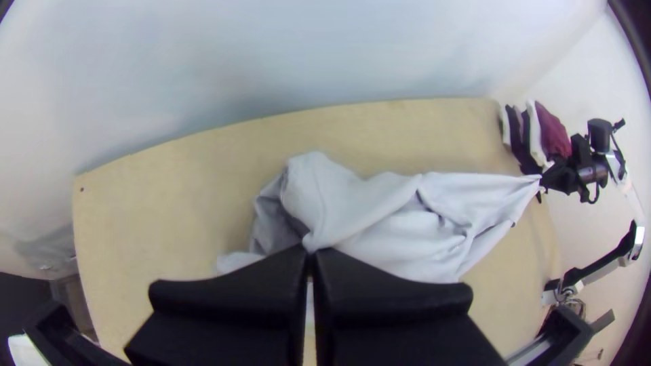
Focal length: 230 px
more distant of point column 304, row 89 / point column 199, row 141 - Point column 304, row 89
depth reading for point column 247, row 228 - 274 millimeters
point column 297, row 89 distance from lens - 362 millimeters
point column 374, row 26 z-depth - 284 millimeters
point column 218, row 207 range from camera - 275 millimeters
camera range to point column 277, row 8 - 207 millimeters
